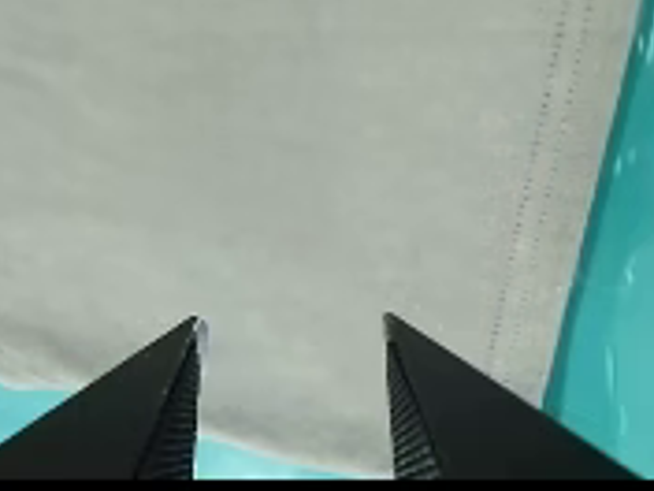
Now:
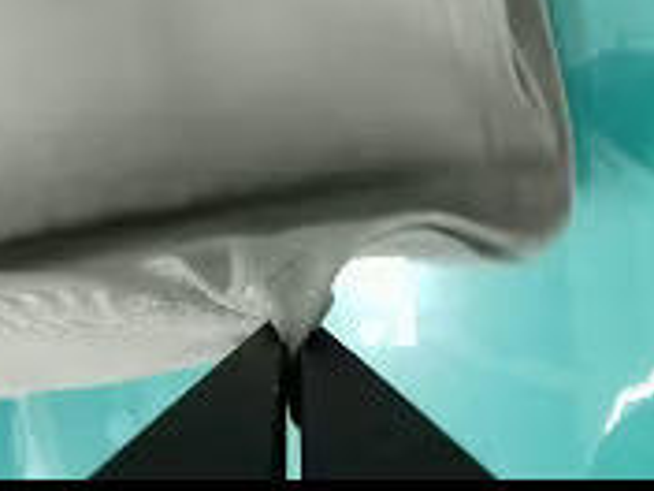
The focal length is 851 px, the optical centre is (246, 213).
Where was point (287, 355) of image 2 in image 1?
on the gripper
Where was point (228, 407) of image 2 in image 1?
on the gripper
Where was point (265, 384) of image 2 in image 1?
on the gripper
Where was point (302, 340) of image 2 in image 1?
on the gripper
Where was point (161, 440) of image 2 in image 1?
on the gripper
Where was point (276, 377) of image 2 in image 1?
on the gripper
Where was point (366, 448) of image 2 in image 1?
on the gripper
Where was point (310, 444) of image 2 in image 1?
on the gripper
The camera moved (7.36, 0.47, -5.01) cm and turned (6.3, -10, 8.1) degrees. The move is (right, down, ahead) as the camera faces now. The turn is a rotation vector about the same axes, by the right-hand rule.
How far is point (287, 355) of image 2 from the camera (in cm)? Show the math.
Same point in image 1: it moves with the camera, so can't triangulate
Estimated depth: about 14.7 cm
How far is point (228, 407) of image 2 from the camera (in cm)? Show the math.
Same point in image 1: it moves with the camera, so can't triangulate
Estimated depth: about 12.4 cm
